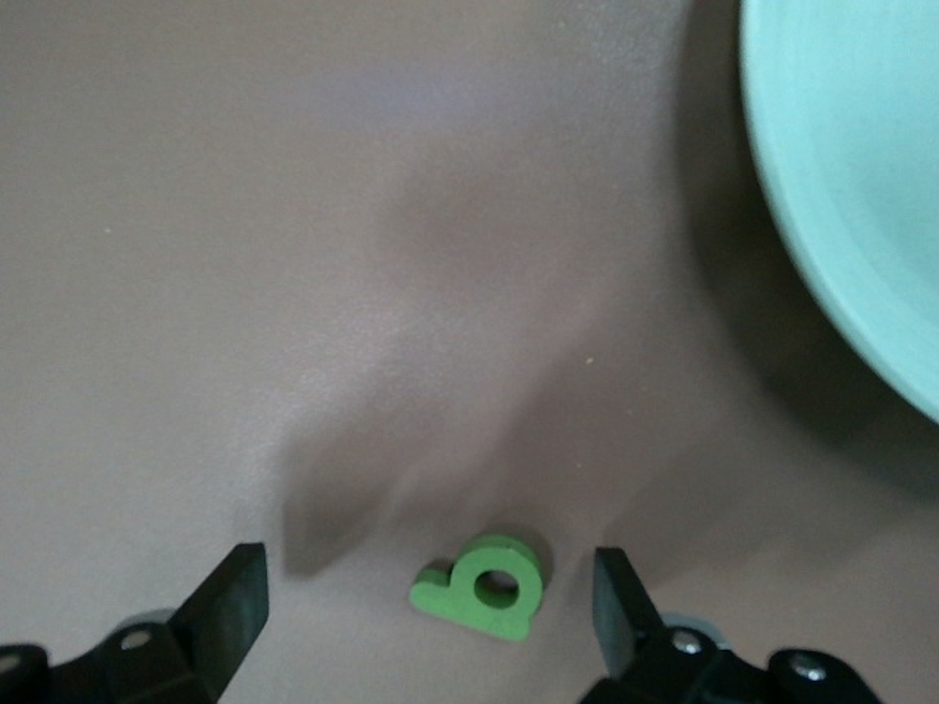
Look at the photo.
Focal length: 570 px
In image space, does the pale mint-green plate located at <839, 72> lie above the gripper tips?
yes

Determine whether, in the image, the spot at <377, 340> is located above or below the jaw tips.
above

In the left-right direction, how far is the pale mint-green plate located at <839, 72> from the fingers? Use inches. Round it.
right 4

